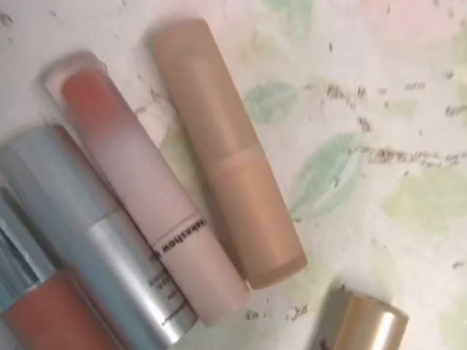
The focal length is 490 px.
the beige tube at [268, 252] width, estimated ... 2.0 centimetres.
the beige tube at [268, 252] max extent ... 8.4 centimetres.
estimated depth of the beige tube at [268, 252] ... 15.3 centimetres.
